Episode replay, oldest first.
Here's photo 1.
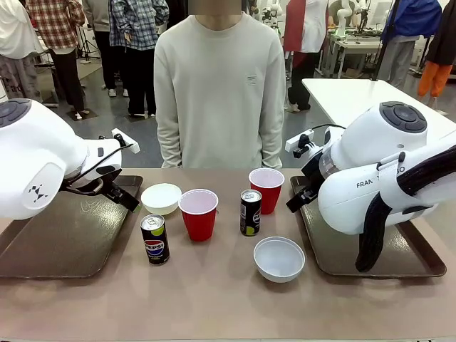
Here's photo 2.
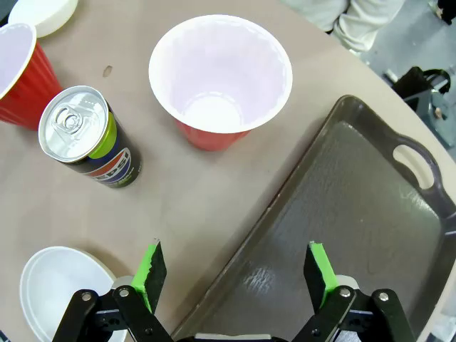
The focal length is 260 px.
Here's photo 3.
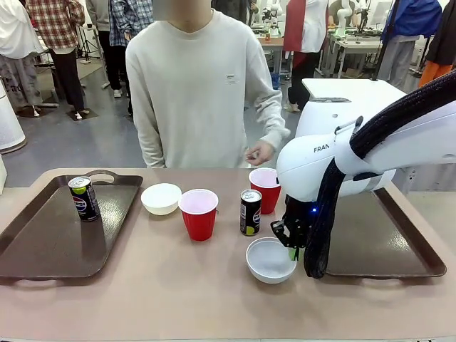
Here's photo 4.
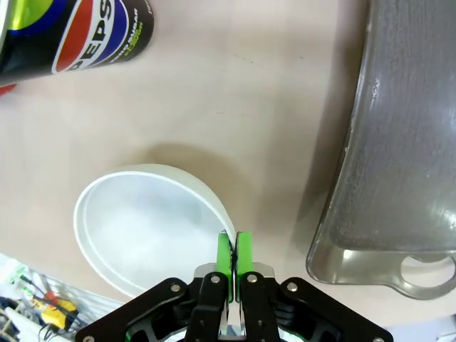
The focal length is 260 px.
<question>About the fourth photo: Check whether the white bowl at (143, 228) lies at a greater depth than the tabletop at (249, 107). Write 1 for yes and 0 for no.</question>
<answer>1</answer>
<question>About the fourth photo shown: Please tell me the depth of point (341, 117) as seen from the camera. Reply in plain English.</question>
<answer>Somewhere near 5.9 inches.</answer>
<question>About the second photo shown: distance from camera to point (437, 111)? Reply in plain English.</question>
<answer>39.1 inches from the camera.</answer>
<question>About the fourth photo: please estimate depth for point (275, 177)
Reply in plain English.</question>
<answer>Around 6.8 inches.</answer>
